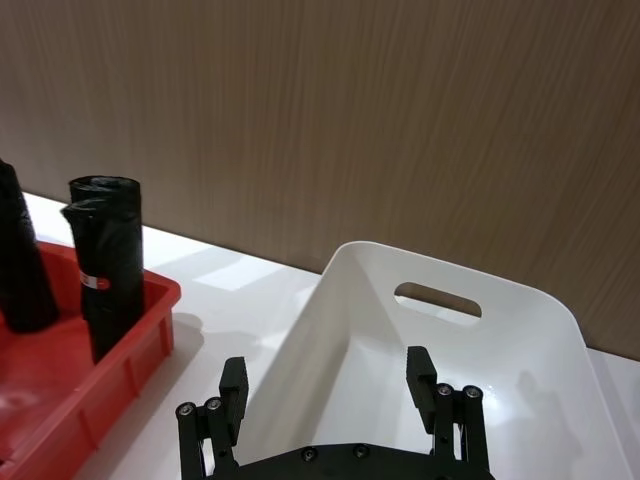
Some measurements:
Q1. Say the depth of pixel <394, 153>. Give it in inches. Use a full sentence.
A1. The depth of pixel <394, 153> is 15.5 in.

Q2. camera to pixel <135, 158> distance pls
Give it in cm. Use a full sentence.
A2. In camera coordinates, pixel <135, 158> has a depth of 48.6 cm.

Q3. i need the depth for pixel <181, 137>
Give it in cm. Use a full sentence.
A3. Pixel <181, 137> has a depth from the camera of 45.3 cm.

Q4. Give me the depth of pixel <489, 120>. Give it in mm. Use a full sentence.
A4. The camera is separated from pixel <489, 120> by 354 mm.

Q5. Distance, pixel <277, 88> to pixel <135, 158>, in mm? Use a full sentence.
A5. A straight line from pixel <277, 88> to pixel <135, 158> would be 213 mm long.

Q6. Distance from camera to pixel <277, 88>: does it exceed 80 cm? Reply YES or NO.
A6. NO.

